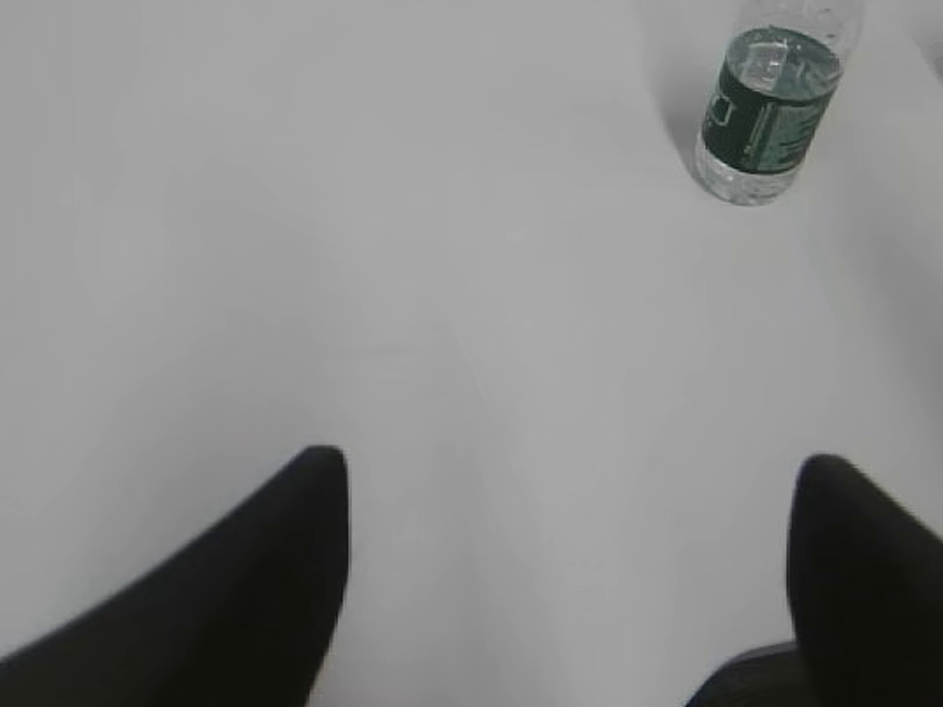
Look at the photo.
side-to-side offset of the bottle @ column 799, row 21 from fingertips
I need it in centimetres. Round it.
Roughly 10 centimetres to the right for the bottle @ column 799, row 21.
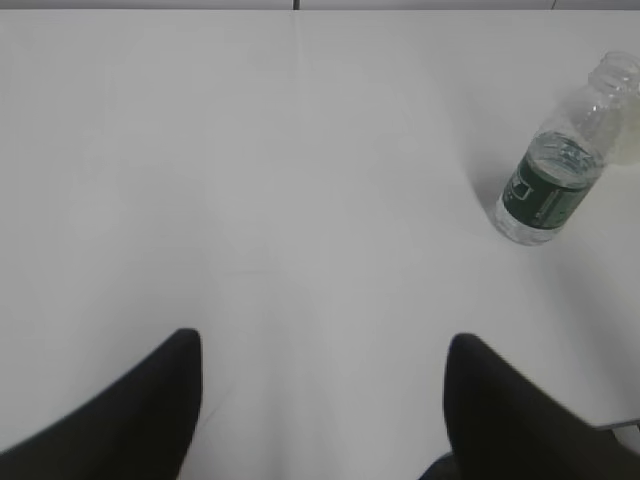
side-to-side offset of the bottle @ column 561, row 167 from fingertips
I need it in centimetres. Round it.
Roughly 18 centimetres to the right for the bottle @ column 561, row 167.
